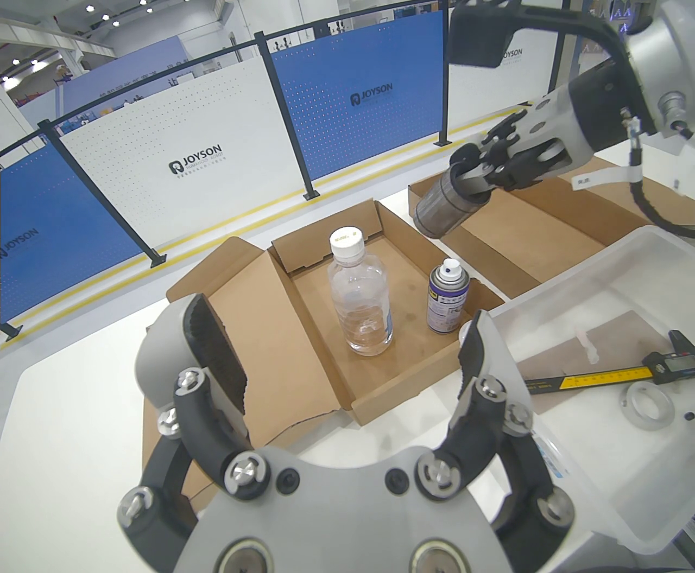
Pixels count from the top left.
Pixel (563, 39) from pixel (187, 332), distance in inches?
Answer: 163.1 inches.
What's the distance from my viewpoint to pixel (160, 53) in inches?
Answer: 80.2 inches.
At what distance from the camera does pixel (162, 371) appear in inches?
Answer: 3.7 inches.
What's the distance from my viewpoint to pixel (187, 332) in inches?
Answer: 3.8 inches.
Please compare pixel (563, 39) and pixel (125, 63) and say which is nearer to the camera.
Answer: Pixel (125, 63).
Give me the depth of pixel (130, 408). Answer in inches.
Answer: 14.9 inches.
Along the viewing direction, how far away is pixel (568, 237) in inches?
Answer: 16.4 inches.
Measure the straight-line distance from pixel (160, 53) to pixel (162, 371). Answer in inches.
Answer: 128.0 inches.
